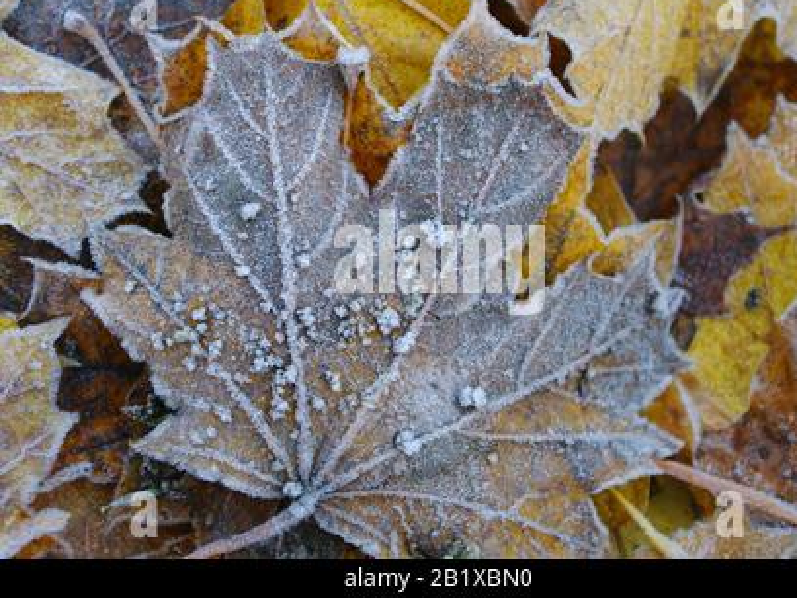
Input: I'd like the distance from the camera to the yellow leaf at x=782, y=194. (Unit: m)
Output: It's about 0.329 m away.
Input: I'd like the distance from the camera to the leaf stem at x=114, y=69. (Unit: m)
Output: It's about 0.314 m away.
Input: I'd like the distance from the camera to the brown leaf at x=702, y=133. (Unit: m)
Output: It's about 0.352 m away.
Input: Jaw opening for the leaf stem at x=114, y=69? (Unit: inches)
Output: Close to 0.1 in.
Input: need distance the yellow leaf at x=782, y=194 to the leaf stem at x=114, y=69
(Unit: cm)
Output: That's roughly 15.0 cm.
